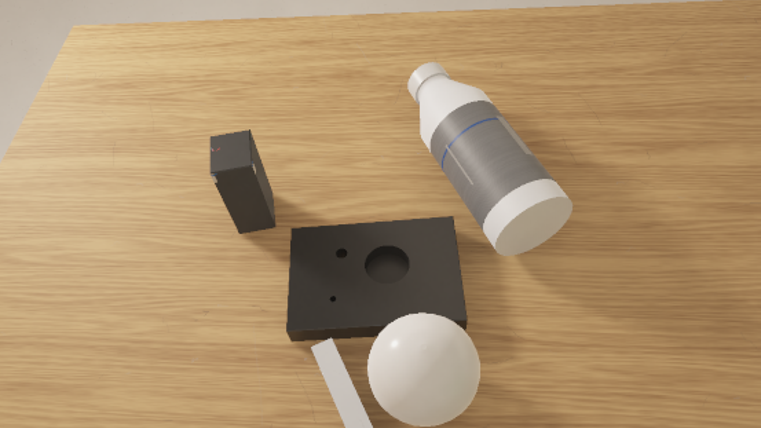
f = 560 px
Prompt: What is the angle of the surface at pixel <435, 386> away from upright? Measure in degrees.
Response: 52

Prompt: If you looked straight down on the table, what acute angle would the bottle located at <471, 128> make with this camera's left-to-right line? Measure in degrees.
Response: 67

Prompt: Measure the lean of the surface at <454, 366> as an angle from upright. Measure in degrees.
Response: 54

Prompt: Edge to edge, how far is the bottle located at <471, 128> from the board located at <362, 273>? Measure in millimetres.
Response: 11

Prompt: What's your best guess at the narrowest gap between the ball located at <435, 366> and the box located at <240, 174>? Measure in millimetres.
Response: 124

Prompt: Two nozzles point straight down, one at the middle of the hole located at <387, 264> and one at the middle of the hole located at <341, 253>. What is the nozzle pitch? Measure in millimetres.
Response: 31

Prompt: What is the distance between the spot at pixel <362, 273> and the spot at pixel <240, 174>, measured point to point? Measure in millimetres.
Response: 97

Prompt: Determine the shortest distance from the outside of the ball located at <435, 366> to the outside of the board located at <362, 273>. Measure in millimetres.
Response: 7

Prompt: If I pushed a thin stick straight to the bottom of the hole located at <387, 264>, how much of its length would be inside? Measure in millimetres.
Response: 10

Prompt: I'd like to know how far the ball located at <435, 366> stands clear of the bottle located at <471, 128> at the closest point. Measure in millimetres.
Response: 64

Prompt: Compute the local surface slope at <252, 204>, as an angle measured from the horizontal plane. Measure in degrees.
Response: 90

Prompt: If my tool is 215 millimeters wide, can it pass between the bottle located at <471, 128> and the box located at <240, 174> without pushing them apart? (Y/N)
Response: N.

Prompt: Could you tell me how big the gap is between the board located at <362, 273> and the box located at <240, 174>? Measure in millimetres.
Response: 19

